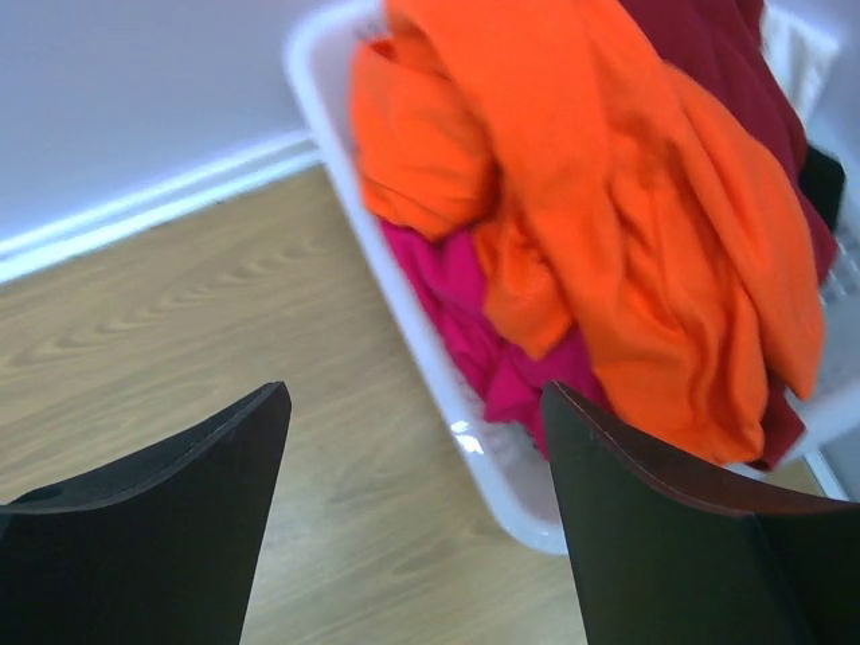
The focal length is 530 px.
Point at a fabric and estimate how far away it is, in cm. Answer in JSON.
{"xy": [637, 222], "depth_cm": 22.5}
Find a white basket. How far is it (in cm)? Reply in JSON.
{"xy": [508, 470], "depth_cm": 26.8}
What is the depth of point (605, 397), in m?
0.253
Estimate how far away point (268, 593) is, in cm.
34.2
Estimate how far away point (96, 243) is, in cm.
41.0
